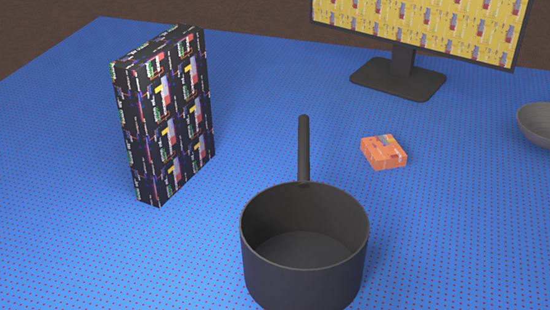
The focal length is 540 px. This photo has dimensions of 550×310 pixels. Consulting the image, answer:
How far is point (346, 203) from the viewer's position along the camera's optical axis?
0.893 metres

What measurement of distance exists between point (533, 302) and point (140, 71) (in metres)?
0.719

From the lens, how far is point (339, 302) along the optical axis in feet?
2.675

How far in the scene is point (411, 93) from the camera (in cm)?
135.8

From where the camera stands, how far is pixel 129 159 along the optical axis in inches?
39.05

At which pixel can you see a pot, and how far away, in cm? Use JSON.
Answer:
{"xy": [303, 241], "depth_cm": 95.0}

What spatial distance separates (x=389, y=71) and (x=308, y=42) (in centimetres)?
30.3

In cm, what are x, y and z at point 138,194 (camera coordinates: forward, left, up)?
(103.9, 26.2, -7.6)

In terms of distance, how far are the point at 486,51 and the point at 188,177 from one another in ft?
2.441

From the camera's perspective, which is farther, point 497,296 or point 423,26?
point 423,26

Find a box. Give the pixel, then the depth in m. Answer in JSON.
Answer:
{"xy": [165, 111], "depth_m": 0.964}

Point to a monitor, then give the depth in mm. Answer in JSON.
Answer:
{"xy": [429, 31], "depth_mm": 1316}

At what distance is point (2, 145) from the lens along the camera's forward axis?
3.971 ft

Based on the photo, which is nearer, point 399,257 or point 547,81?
point 399,257

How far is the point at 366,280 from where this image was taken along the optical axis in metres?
0.882

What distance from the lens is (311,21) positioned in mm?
1502

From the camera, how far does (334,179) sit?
1.098m

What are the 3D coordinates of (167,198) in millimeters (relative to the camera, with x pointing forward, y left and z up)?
(1045, 208, -84)

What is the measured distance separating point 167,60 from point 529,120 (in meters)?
0.828
